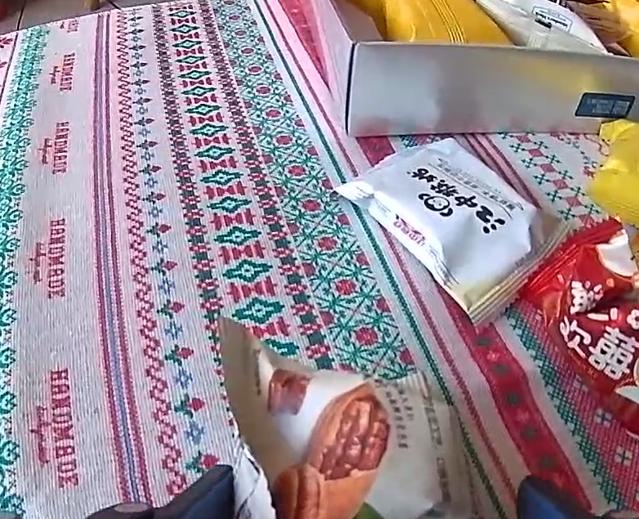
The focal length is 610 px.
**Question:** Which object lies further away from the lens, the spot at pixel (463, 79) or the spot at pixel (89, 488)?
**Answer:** the spot at pixel (463, 79)

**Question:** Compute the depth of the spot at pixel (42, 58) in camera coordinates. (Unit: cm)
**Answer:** approx. 31.1 cm

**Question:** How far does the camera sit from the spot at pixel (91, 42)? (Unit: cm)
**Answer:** approx. 32.4 cm

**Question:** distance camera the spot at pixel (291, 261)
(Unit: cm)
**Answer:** approx. 21.4 cm

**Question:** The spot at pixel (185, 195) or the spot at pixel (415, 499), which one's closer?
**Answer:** the spot at pixel (415, 499)

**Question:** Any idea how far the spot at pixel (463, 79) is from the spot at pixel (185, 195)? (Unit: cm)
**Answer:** approx. 12.4 cm

